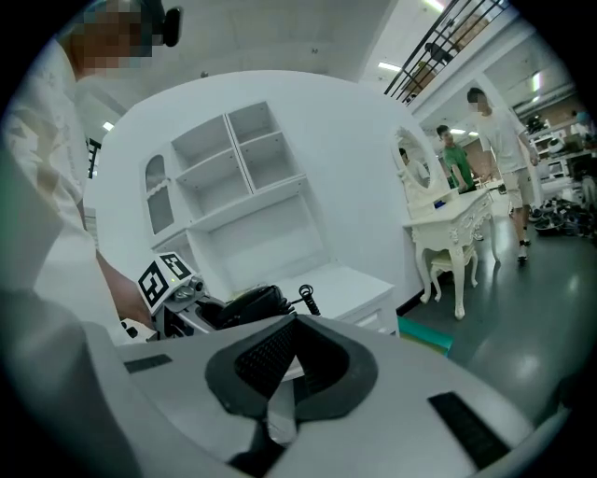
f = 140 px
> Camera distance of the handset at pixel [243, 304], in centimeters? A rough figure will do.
18 centimeters.
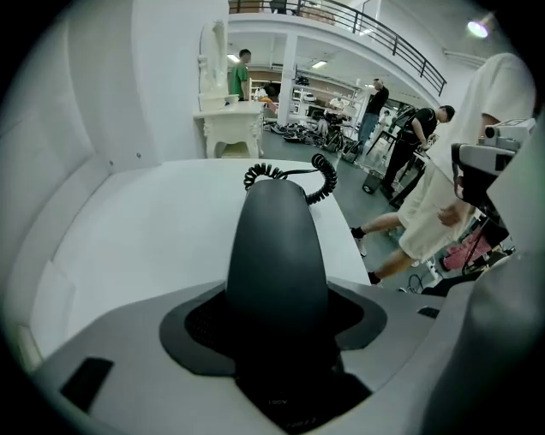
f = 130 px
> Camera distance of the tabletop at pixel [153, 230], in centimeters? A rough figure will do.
13 centimeters.
